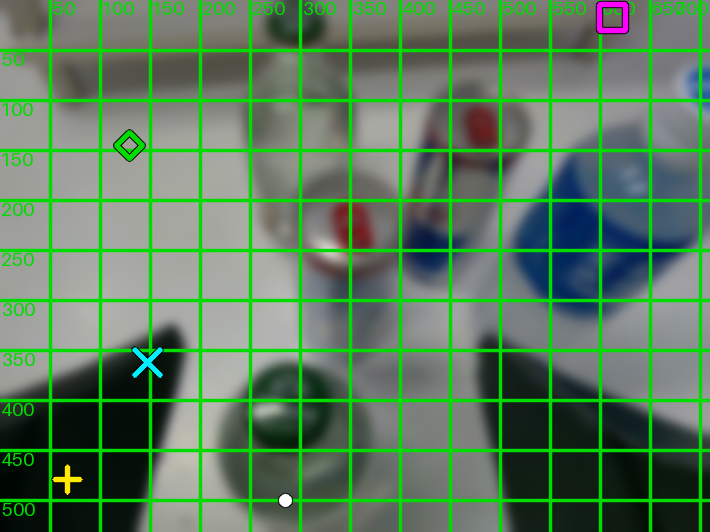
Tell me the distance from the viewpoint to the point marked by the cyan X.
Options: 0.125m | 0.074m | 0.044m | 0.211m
0.125m
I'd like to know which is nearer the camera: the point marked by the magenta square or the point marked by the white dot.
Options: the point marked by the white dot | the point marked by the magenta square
the point marked by the white dot
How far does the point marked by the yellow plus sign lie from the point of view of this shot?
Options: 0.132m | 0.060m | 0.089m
0.089m
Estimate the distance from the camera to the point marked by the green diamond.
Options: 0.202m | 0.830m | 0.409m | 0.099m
0.409m
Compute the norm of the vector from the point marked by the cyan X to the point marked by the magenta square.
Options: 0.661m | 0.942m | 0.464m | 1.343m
0.464m
